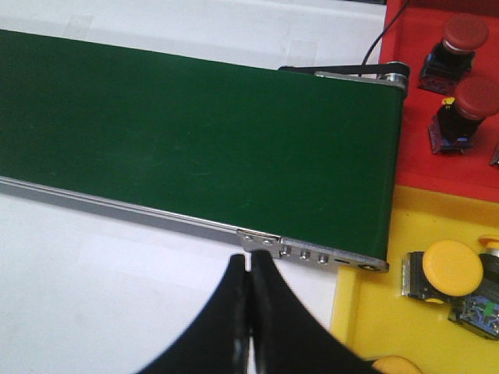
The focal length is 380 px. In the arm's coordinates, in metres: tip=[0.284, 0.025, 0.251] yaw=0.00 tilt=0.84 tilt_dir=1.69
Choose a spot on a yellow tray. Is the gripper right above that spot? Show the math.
Yellow tray: pixel (378, 322)
Where the gripper would land: (286, 332)
Error right in the image ≈ 0.073 m
Error up in the image ≈ 0.011 m
Image right, in the arm's axes = (cos(yaw), sin(yaw)) = (cos(0.00), sin(0.00)) = (1.000, 0.000)
Image up, in the arm's axes = (-sin(yaw), cos(yaw)) = (0.000, 1.000)
Move = error right × image right + error up × image up = 0.073 × (1.000, 0.000) + 0.011 × (0.000, 1.000) = (0.073, 0.011) m
New position = tip + move = (0.284, 0.025) + (0.073, 0.011) = (0.357, 0.036) m
Distance to move = √(0.073² + 0.011²) = 0.074 m
Lined up (within 0.02 m)? 0.074 ≥ 0.02, so no
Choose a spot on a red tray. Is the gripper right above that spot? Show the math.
Red tray: pixel (466, 174)
Where the gripper would land: (286, 332)
Error right in the image ≈ 0.175 m
Error up in the image ≈ 0.138 m
Image right, in the arm's axes = (cos(yaw), sin(yaw)) = (cos(0.00), sin(0.00)) = (1.000, 0.000)
Image up, in the arm's axes = (-sin(yaw), cos(yaw)) = (0.000, 1.000)
Move = error right × image right + error up × image up = 0.175 × (1.000, 0.000) + 0.138 × (0.000, 1.000) = (0.175, 0.138) m
New position = tip + move = (0.284, 0.025) + (0.175, 0.138) = (0.459, 0.163) m
Distance to move = √(0.175² + 0.138²) = 0.223 m
Lined up (within 0.02 m)? 0.223 ≥ 0.02, so no
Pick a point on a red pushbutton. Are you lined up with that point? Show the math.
Red pushbutton: pixel (477, 93)
Where the gripper would land: (286, 332)
Error right in the image ≈ 0.163 m
Error up in the image ≈ 0.169 m
Image right, in the arm's axes = (cos(yaw), sin(yaw)) = (cos(0.00), sin(0.00)) = (1.000, 0.000)
Image up, in the arm's axes = (-sin(yaw), cos(yaw)) = (0.000, 1.000)
Move = error right × image right + error up × image up = 0.163 × (1.000, 0.000) + 0.169 × (0.000, 1.000) = (0.163, 0.169) m
New position = tip + move = (0.284, 0.025) + (0.163, 0.169) = (0.447, 0.194) m
Distance to move = √(0.163² + 0.169²) = 0.235 m
Lined up (within 0.02 m)? 0.235 ≥ 0.02, so no
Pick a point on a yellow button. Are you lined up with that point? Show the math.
Yellow button: pixel (453, 269)
Where the gripper would land: (286, 332)
Error right in the image ≈ 0.114 m
Error up in the image ≈ 0.035 m
Image right, in the arm's axes = (cos(yaw), sin(yaw)) = (cos(0.00), sin(0.00)) = (1.000, 0.000)
Image up, in the arm's axes = (-sin(yaw), cos(yaw)) = (0.000, 1.000)
Move = error right × image right + error up × image up = 0.114 × (1.000, 0.000) + 0.035 × (0.000, 1.000) = (0.114, 0.035) m
New position = tip + move = (0.284, 0.025) + (0.114, 0.035) = (0.398, 0.060) m
Distance to move = √(0.114² + 0.035²) = 0.119 m
Lined up (within 0.02 m)? 0.119 ≥ 0.02, so no
